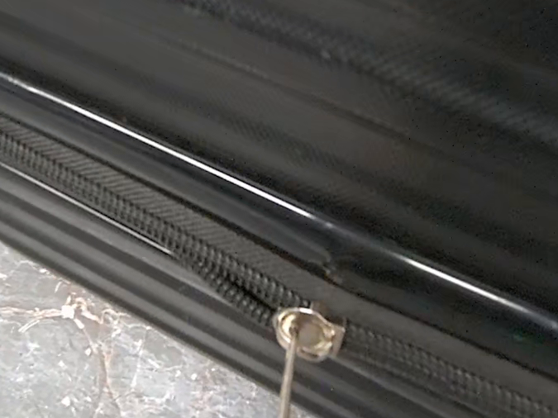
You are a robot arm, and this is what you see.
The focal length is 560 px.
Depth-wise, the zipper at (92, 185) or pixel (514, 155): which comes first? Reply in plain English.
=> Pixel (514, 155) is nearer.
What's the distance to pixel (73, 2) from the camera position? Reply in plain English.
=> I'd say 8.5cm.
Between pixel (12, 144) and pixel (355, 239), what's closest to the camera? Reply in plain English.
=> That's pixel (355, 239).
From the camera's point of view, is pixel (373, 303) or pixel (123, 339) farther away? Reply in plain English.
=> The farther one is pixel (123, 339).
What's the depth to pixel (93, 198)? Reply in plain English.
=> It's 11.8cm away.
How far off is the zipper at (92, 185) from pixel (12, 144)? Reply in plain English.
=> Close to 2.0cm.
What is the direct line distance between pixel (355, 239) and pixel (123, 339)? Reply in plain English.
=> Straight line: 15.1cm.
